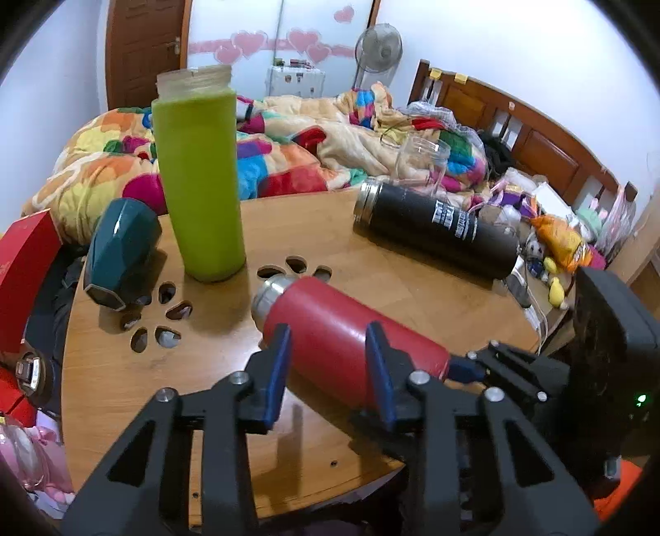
**Compute the depth of the black flask near (x=437, y=230) in camera coordinates. Answer in millimeters. Just the number.**
263

**Compute the depth of the tall green bottle near (x=198, y=181) in camera coordinates. Answer in millimeters. Just the number.**
151

**Compute the depth of the round wooden table near (x=412, y=280) in camera coordinates. Answer in millimeters. Just the number.**
263

**Compute the depth of the spot at (x=321, y=367) in camera coordinates. Answer in millimeters. Just the number.**
137

**Compute the depth of the red cup near (x=330, y=330) in camera coordinates. Answer in millimeters. Just the number.**
140

**Compute the depth of the teal cup near (x=120, y=251) in camera coordinates. Answer in millimeters. Just the number.**
160

**what is distance of the spot at (x=280, y=83) to the camera
Answer in millimeters. Just the number.**
1339

